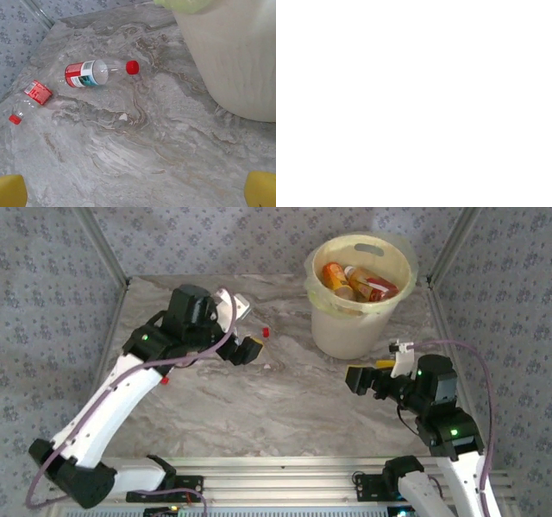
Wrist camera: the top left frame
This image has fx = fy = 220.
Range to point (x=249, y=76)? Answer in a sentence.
Point (x=249, y=76) appears at a camera distance of 26.7 cm.
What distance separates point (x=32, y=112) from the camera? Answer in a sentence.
From the viewpoint of this photo, point (x=32, y=112) is 63.3 cm away.
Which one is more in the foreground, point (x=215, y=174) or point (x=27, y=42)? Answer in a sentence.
Between point (x=215, y=174) and point (x=27, y=42), the one that comes first in depth is point (x=215, y=174).
